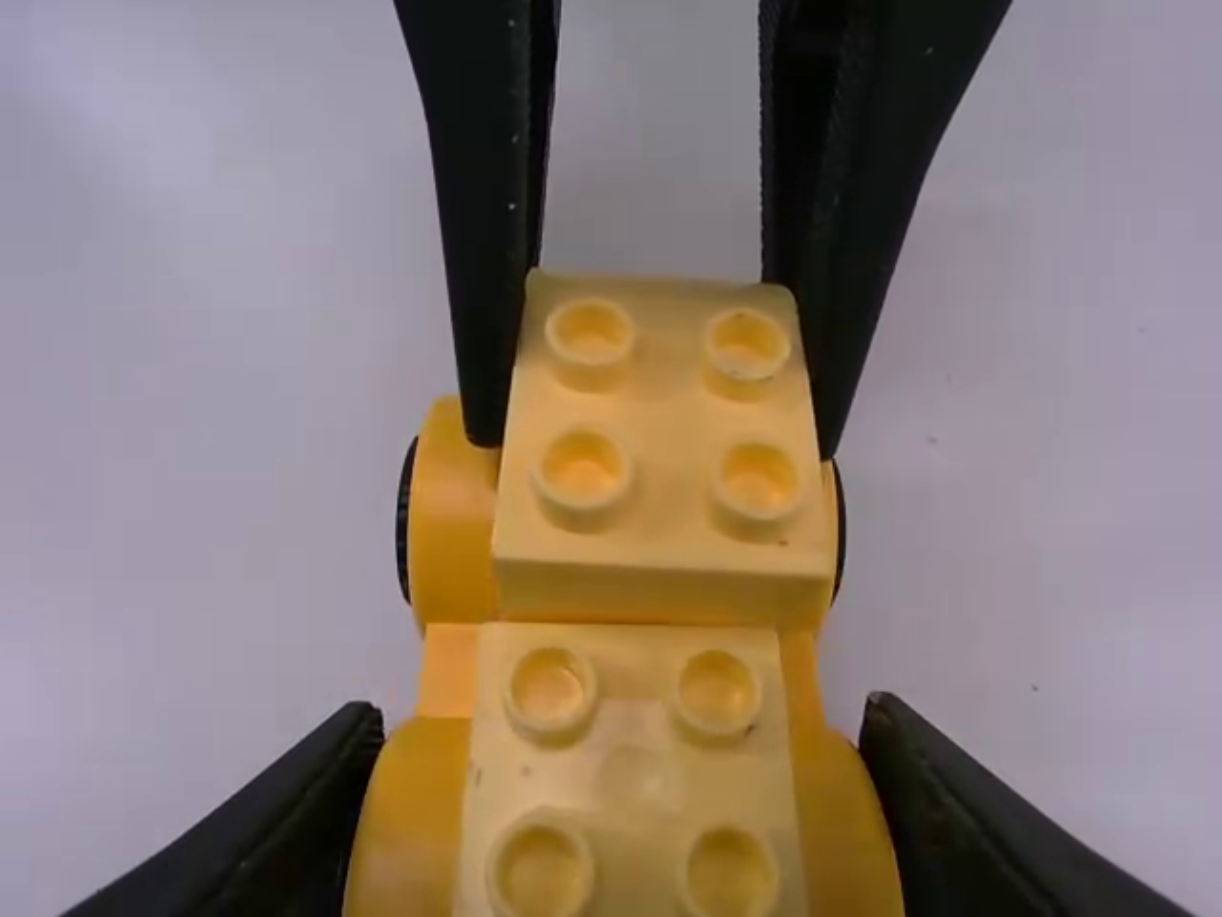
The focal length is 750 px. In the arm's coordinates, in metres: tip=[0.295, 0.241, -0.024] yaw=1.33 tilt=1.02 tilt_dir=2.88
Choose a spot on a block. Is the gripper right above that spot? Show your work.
Block: at (663, 501)
Spot straight below the gripper: (618, 741)
Offset right in the image ≈ 0.004 m
Offset up in the image ≈ 0.014 m
Image right, in the arm's axes = (cos(yaw), sin(yaw)) = (cos(1.33), sin(1.33)) = (0.238, 0.971)
Image up, in the arm's axes = (-sin(yaw), cos(yaw)) = (-0.971, 0.238)
Move = offset right × image right + offset up × image up = 0.004 × (0.238, 0.971) + 0.014 × (-0.971, 0.238) = (-0.013, 0.007) m
New position = tip + move = (0.295, 0.241) + (-0.013, 0.007) = (0.282, 0.248) m
Length of the move = √((-0.013)² + 0.007²) = 0.015 m
Lined up (within 0.02 m)? 0.015 < 0.02, so yes
